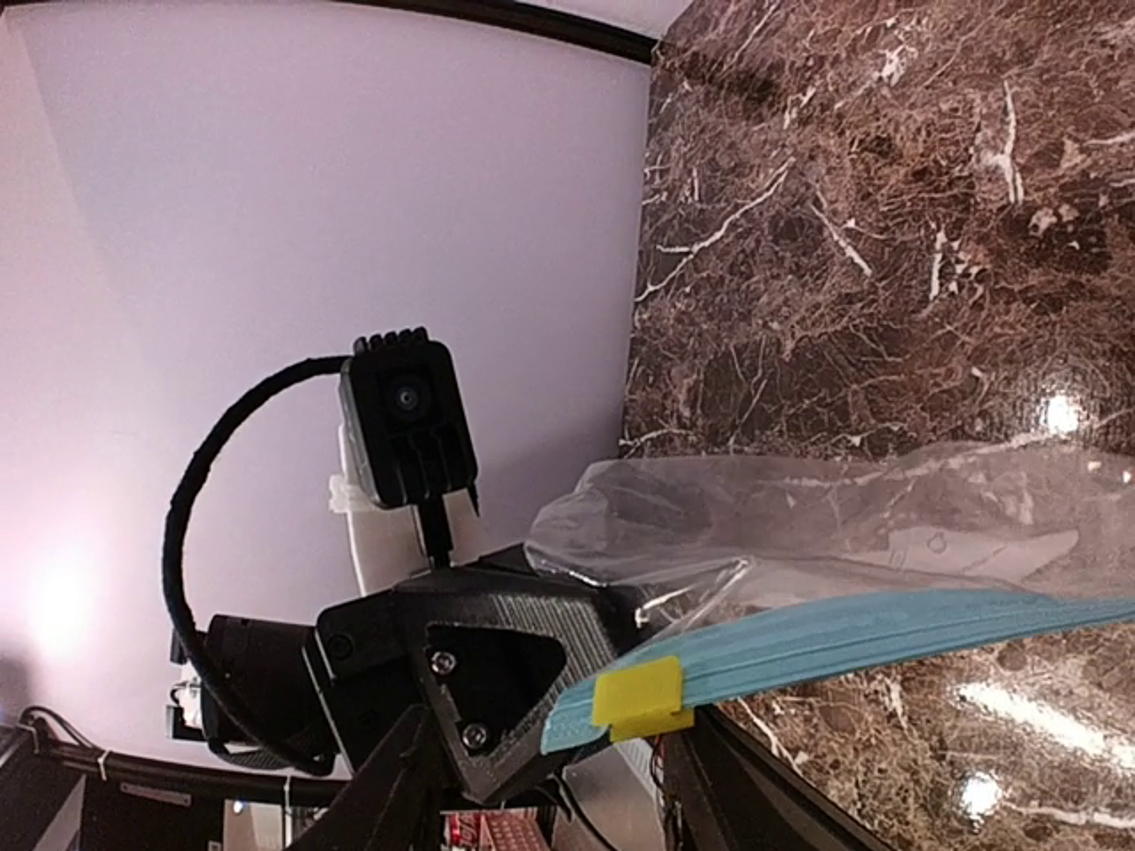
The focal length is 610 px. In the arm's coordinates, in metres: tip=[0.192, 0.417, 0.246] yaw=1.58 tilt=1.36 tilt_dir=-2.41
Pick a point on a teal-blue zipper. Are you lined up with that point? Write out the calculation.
Teal-blue zipper: pixel (834, 637)
Spot straight below the gripper: (1114, 621)
Gap right in the image: about 0.031 m (measured in the arm's xy plane; from this camera angle, the point appears left of the landing spot)
Gap up in the image: about 0.015 m (measured in the arm's xy plane; from this camera angle, the point appears below the landing spot)
Image right, in the arm's axes = (cos(yaw), sin(yaw)) = (cos(1.58), sin(1.58)) = (-0.009, 1.000)
Image up, in the arm's axes = (-sin(yaw), cos(yaw)) = (-1.000, -0.009)
Move = gap right * image right + gap up * image up = 0.031 * (-0.009, 1.000) + 0.015 * (-1.000, -0.009) = (-0.015, 0.031) m
Goal = tip + move = (0.192, 0.417) + (-0.015, 0.031) = (0.177, 0.448) m
Length of the move = sqrt((-0.015)^2 + 0.031^2) = 0.034 m
Lined up (within 0.02 m)? 0.034 >= 0.02, so no
